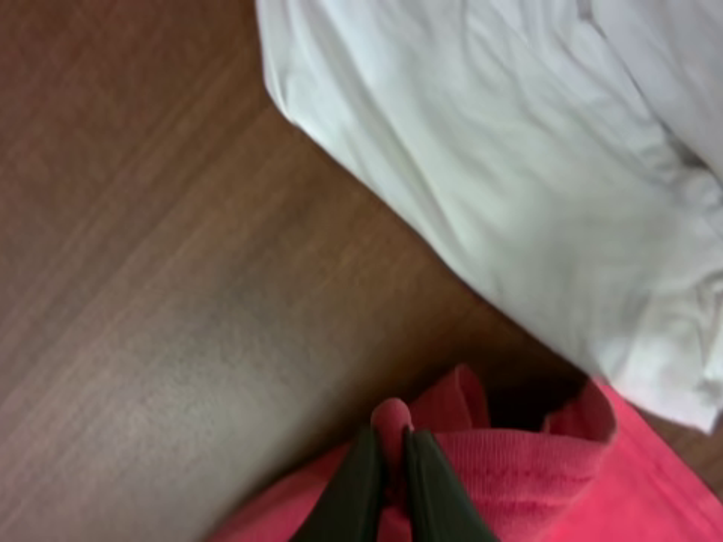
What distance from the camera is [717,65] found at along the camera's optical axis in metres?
0.160

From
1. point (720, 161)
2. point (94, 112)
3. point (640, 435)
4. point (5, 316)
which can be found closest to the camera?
point (720, 161)

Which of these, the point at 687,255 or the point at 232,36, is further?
the point at 232,36

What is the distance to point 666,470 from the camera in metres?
0.194

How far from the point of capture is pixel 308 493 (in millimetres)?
217

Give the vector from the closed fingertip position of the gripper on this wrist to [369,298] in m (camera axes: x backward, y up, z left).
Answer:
(-0.113, 0.023, 0.004)

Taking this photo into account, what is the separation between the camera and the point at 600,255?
0.590 ft

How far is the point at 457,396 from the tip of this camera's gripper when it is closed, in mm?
103

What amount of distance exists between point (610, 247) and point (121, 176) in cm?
20.6

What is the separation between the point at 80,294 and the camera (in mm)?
235

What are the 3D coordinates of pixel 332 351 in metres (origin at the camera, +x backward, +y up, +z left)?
(-0.216, -0.035, 0.012)

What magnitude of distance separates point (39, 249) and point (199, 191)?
0.277ft

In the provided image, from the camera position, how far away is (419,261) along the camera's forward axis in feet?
0.659

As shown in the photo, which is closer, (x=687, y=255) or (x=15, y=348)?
(x=687, y=255)

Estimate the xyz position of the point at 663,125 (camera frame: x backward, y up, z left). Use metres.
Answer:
(-0.167, 0.053, -0.110)

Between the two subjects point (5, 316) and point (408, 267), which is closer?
point (408, 267)

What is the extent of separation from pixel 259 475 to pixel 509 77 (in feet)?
0.675

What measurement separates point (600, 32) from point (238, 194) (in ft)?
0.503

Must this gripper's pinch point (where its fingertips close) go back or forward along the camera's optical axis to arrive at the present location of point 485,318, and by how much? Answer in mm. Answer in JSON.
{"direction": "forward", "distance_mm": 105}

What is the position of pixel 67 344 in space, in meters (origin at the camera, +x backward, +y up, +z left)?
(-0.242, -0.035, 0.139)

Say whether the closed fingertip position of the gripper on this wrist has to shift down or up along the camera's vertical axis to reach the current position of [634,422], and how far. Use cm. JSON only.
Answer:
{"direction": "down", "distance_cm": 2.8}

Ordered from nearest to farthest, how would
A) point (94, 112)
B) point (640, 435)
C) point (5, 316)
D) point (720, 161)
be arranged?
point (720, 161), point (640, 435), point (94, 112), point (5, 316)

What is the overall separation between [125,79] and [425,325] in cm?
16.3

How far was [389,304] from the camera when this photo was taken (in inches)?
8.14

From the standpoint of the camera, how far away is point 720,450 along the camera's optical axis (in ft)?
0.623

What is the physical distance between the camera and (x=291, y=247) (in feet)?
0.691

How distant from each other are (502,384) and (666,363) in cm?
6.4
